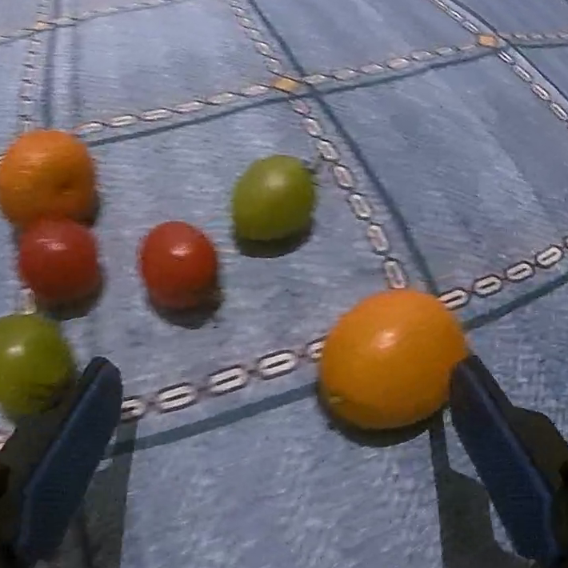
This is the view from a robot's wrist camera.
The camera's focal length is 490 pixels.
Q1. Is the green tomato near (22, 354) the wrong answer to 'which is more to the right in this image, the green tomato near (22, 354) or the small orange near (387, 362)?'
A1. Yes.

Q2. If I drag the red tomato near (178, 257) straight away from the green tomato near (22, 354), which way does it move in the image, right or left?
A2. Right.

Q3. Making a two-panel strip of the small orange near (387, 362) and the red tomato near (178, 257) arranged as they are in the photo, which panel goes on the left, the small orange near (387, 362) or the red tomato near (178, 257)?
A3. The red tomato.

